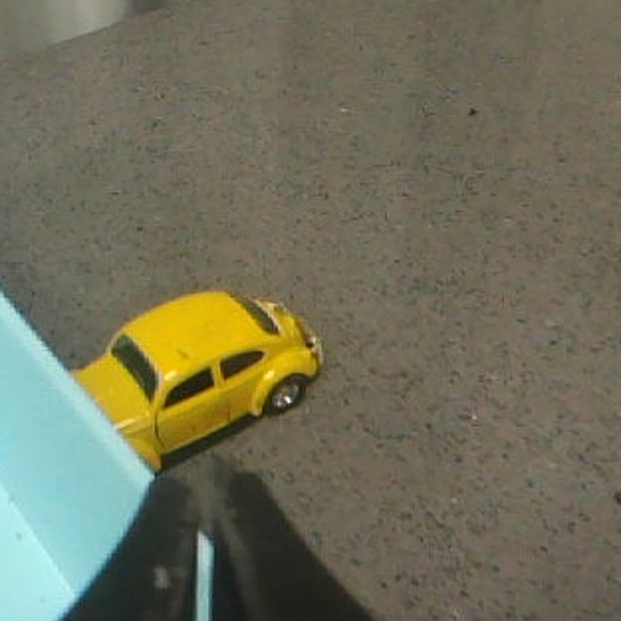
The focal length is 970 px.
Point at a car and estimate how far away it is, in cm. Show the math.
Location: (209, 360)
Edges: (170, 300), (227, 425)
Size in pixels = sqrt((227 - 170)^2 + (425 - 300)^2) = 137 px
Physical size: about 4.8 cm
Distance = focal length * physical size / size in pixels = 970 * 4.8 / 137 = 34.0 cm
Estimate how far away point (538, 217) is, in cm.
43.6
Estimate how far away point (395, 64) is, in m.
0.55
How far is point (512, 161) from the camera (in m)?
0.47
